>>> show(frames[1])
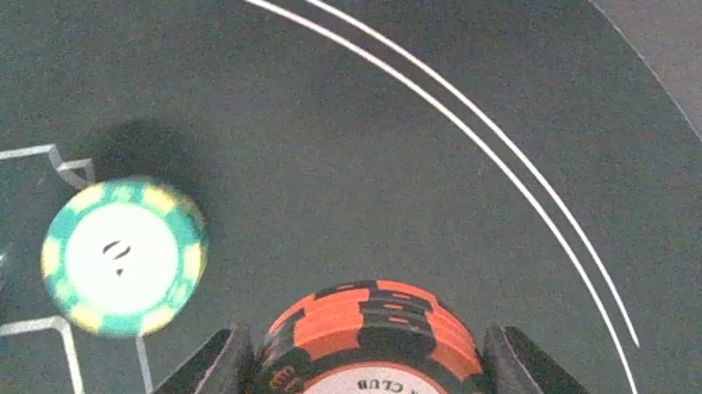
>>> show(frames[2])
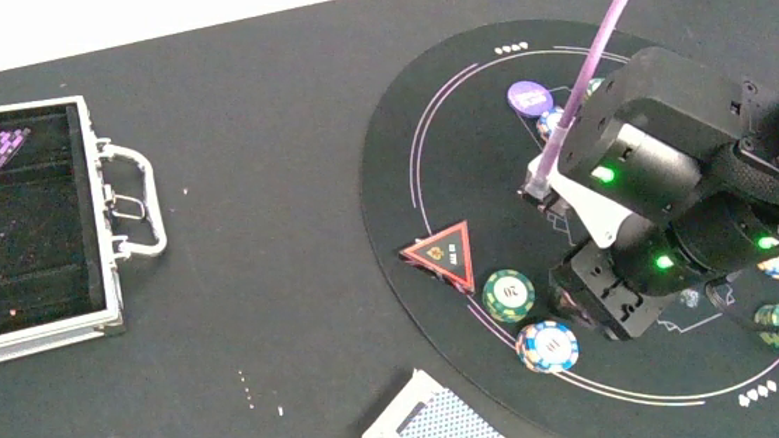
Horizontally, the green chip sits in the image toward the right.
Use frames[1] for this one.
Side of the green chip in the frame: left.
